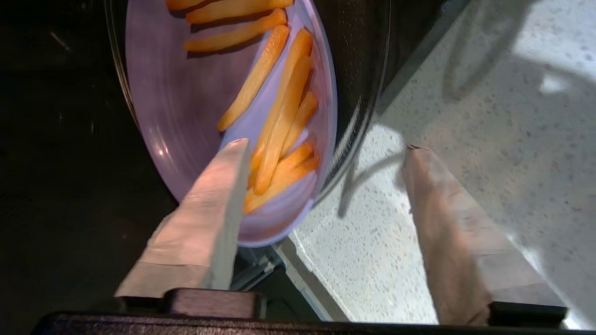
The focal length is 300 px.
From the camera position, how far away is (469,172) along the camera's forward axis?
195 millimetres

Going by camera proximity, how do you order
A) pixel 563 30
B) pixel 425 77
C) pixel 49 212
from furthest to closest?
1. pixel 49 212
2. pixel 425 77
3. pixel 563 30

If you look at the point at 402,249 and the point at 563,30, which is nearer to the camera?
the point at 563,30

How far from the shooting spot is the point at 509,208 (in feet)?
0.612

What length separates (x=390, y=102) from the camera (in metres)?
0.212

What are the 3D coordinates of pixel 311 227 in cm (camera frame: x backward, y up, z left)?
(-29.0, -5.7, -1.1)

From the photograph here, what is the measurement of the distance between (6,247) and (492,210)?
36.4 cm

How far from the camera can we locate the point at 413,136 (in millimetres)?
210

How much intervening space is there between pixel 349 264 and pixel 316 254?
1.44 inches

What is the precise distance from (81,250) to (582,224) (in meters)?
0.368

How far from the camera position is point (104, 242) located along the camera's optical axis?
0.900 ft

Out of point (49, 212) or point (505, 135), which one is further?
point (49, 212)

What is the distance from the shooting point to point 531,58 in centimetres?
16.1

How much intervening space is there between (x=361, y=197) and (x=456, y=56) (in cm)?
12.3

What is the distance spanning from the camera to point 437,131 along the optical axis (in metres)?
0.200

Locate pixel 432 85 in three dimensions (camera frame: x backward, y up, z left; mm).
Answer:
(-194, 55, -87)

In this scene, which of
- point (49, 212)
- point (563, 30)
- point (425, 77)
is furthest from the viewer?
point (49, 212)

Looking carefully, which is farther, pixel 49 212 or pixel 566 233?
pixel 49 212

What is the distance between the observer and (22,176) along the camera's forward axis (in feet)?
0.869

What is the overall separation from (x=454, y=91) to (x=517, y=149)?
0.050m

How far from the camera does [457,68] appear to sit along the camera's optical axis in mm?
183

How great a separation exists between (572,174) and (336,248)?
17.8cm

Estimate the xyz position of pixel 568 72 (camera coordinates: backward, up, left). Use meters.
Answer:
(-0.154, 0.051, -0.141)
